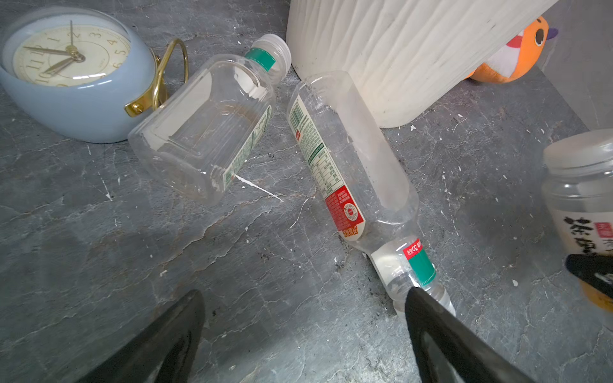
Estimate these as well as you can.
With scissors working down from the picture's top, which of the bottle located at 369,193 or the clock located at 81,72 do they reach first?
A) the bottle
B) the clock
-> B
To move the clock onto the spot of the bottle located at 369,193 by the shortest path, which way does it go in the image, right or left?
A) right
B) left
-> A
If this picture were projected onto a translucent screen, which side would the clock be on for someone watching from behind it: right or left?
A) left
B) right
-> B
Which side of the photo, bottom or top, should a crop start from so that the bottle located at 369,193 disappears before the clock?
A) top
B) bottom
-> B
